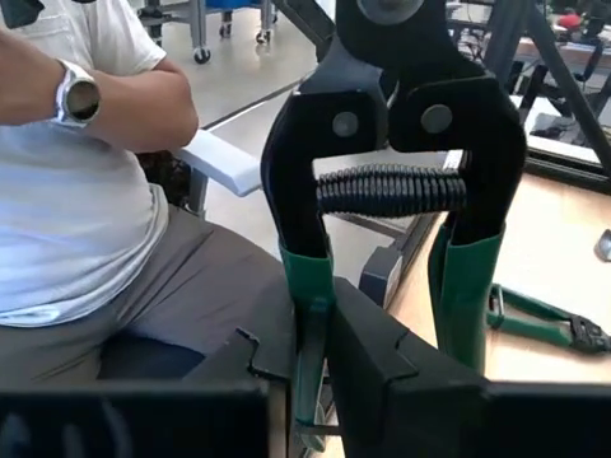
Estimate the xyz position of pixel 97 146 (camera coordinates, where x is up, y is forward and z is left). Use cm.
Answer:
(11.9, 57.2, 30.1)

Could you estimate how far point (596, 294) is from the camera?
0.47 meters

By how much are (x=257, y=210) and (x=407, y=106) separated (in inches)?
75.77

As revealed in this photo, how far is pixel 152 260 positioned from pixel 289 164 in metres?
0.64

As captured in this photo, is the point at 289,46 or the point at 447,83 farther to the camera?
the point at 289,46

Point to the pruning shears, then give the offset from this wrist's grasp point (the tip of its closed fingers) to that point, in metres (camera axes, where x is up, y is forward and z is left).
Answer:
(390, 191), offset (0.026, -0.018, -0.016)

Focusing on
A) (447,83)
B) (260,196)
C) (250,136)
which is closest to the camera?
(447,83)

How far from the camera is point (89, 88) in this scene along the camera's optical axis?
44.5 centimetres

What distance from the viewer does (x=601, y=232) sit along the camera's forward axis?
571 mm

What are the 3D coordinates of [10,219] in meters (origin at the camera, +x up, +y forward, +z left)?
(0.012, 0.495, 0.375)

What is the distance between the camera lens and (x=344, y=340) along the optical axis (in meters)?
0.08

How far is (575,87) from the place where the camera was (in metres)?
0.62

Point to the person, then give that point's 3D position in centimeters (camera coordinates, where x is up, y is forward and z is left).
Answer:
[8, 191], at (4.7, 48.9, 37.4)

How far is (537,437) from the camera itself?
1.44 inches

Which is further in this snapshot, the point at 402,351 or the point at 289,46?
the point at 289,46

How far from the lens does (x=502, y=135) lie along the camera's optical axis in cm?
9.1

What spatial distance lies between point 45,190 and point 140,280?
0.21 meters

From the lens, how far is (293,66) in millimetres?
4176

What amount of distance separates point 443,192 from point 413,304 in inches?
13.97
